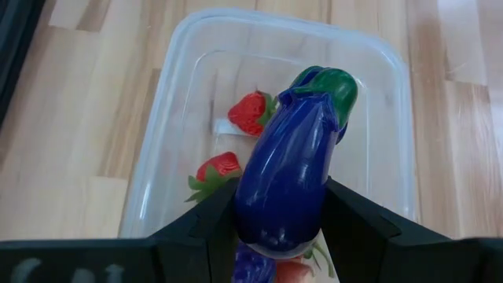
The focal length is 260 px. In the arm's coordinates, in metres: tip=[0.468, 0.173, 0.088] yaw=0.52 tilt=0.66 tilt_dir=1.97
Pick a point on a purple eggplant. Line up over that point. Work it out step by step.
Purple eggplant: at (292, 170)
Going straight down, the gripper lands at: (277, 188)
Error right in the image ≈ 0.000 m
Error up in the image ≈ 0.002 m
Image right, in the arm's axes = (cos(yaw), sin(yaw)) = (cos(0.52), sin(0.52)) = (0.868, 0.497)
Image up, in the arm's axes = (-sin(yaw), cos(yaw)) = (-0.497, 0.868)
Move = error right · image right + error up · image up = 0.000 · (0.868, 0.497) + 0.002 · (-0.497, 0.868) = (-0.001, 0.002) m
New position = tip + move = (0.468, 0.173) + (-0.001, 0.002) = (0.467, 0.175) m
Length of the move = √((-0.001)² + 0.002²) = 0.002 m
Lined up before moving (within 0.02 m)? 0.002 < 0.02, so yes
